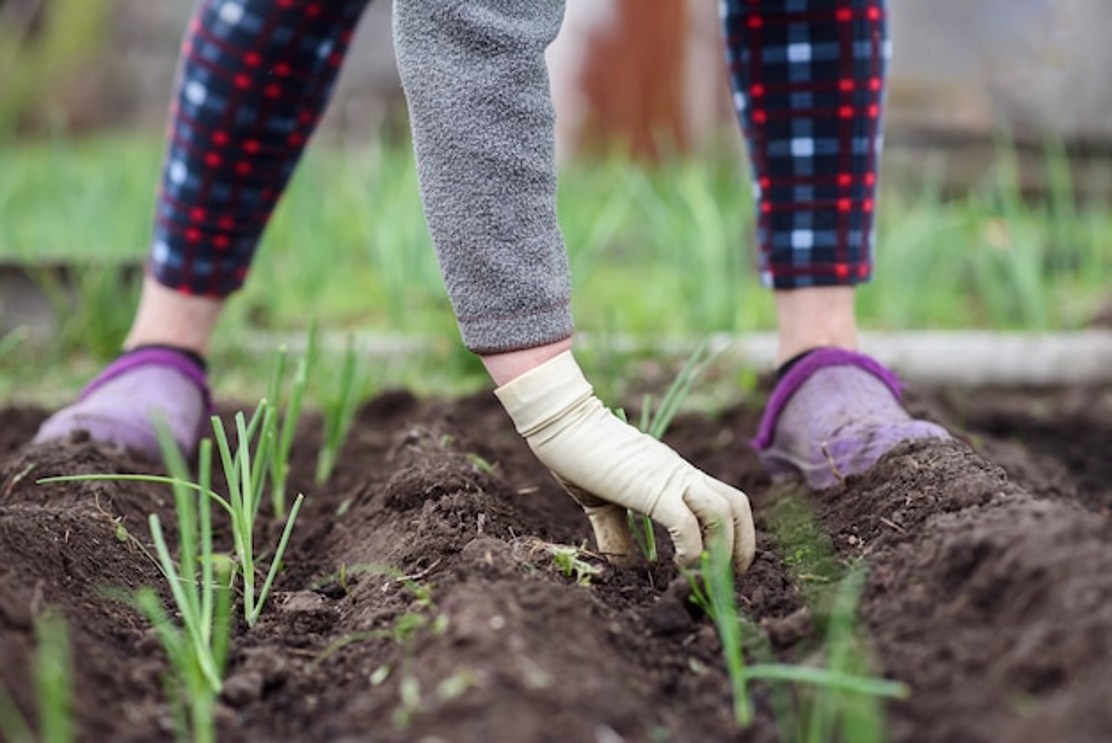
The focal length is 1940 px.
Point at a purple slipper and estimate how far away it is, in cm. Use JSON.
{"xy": [835, 418], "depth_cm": 157.7}
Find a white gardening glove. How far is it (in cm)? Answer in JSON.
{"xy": [622, 468], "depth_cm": 128.7}
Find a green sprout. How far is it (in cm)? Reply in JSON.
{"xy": [798, 674], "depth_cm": 105.8}
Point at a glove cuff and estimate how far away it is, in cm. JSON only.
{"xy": [544, 393], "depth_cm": 127.3}
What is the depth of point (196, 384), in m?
1.79
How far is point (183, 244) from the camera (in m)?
1.76
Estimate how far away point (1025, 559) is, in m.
1.12
